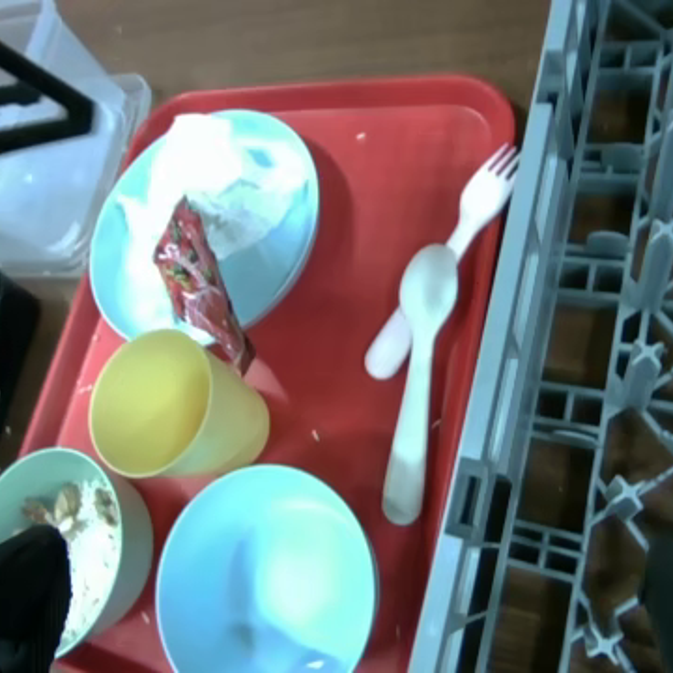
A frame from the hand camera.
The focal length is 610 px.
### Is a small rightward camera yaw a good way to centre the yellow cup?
no

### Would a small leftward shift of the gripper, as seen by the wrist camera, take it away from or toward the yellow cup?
toward

